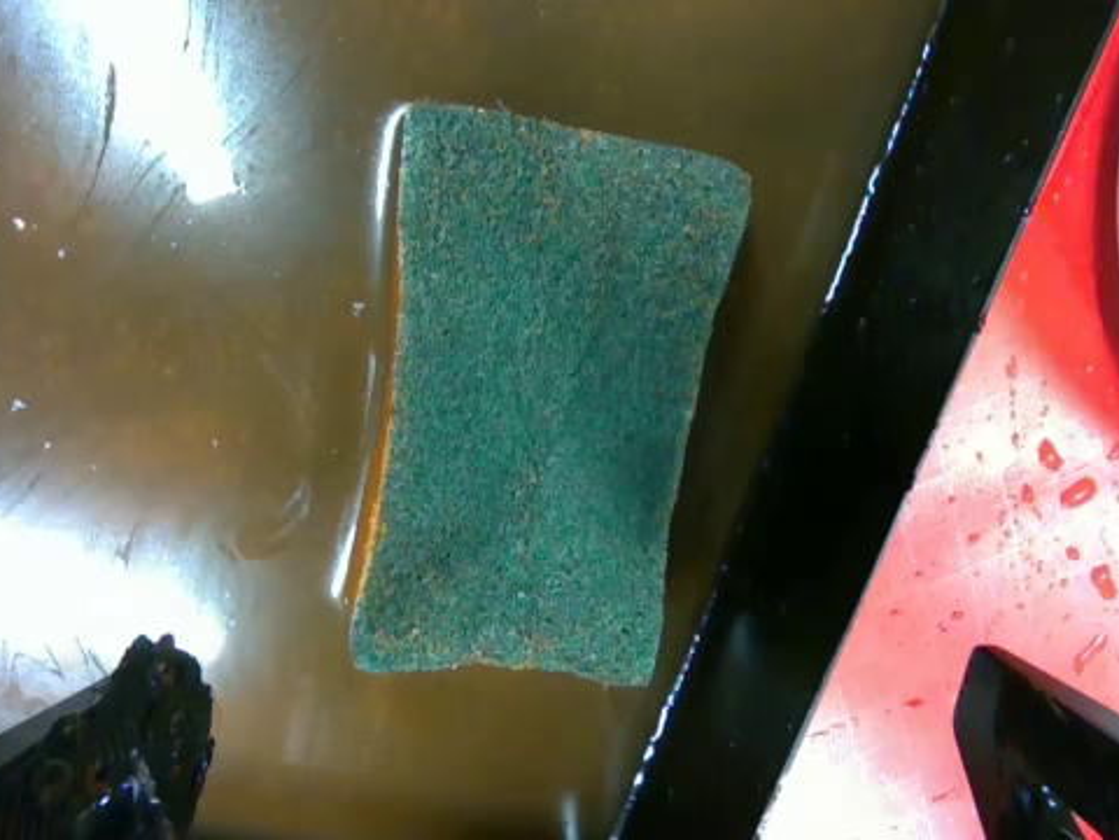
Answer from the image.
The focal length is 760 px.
Input: To grasp the green sponge, what opening width is needed (millimetres)?
Output: 58 mm.
Input: The green sponge length (millimetres)?
Output: 103 mm.
Input: Which is more close to camera, the wet red tray or the green sponge?
Output: The green sponge.
Input: Measure how far the green sponge seen at [544, 383] and the wet red tray seen at [1001, 561] are from each other. In millimetres, please.
Output: 116 mm.
